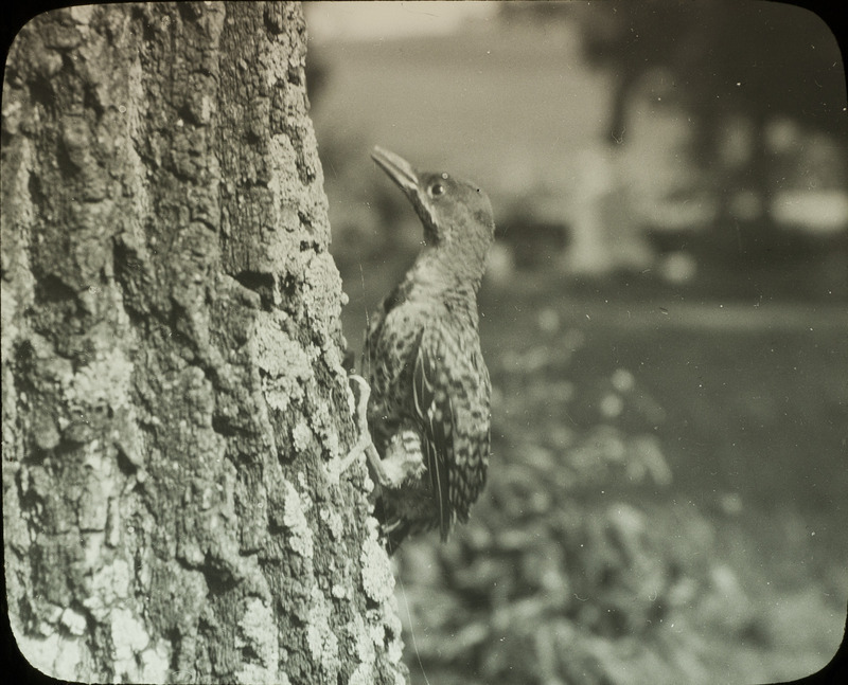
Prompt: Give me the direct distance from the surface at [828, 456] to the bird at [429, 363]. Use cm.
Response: distance from the surface at [828, 456] to the bird at [429, 363] is roughly 18.7 cm

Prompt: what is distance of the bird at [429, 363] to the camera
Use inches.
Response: From the lens, the bird at [429, 363] is about 15.8 in away.

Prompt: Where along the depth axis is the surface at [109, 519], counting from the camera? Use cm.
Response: The surface at [109, 519] is at a depth of 31.3 cm.

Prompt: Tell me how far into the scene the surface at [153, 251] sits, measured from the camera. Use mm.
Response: Seen from the camera, the surface at [153, 251] lies at a depth of 310 mm.

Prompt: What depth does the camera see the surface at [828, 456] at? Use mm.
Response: Along the camera's viewing axis, the surface at [828, 456] is 402 mm out.

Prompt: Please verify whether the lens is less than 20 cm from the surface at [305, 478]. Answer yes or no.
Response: no

